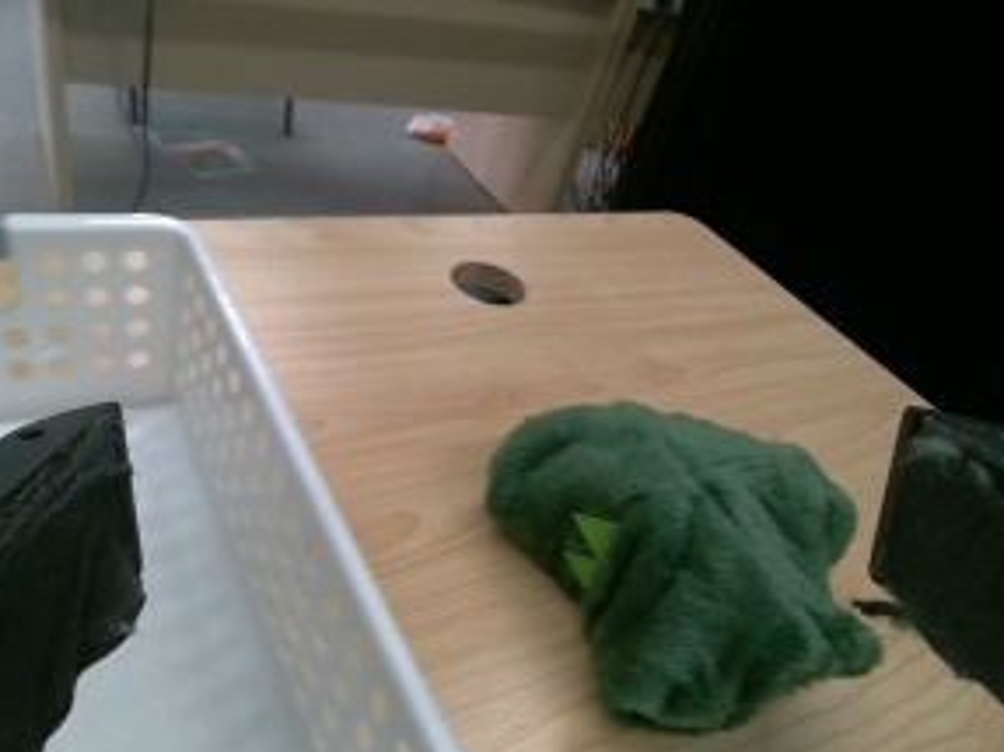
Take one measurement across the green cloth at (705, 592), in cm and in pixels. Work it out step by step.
True size ≈ 12.1 cm
Endpoints: (628, 405), (754, 708)
Size in the image = sqrt((754 - 628)^2 + (708 - 405)^2) = 328 px
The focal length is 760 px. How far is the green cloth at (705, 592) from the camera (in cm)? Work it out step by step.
Distance from the camera = focal length * true size / size in the image = 760 * 12.1 / 328 = 28.0 cm
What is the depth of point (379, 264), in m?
0.470
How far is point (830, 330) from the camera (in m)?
0.548
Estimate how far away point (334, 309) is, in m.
0.421
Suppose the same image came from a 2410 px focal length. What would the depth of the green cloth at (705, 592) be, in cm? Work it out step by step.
Distance from the camera = focal length * true size / size in the image = 2410 * 12.1 / 328 = 88.9 cm
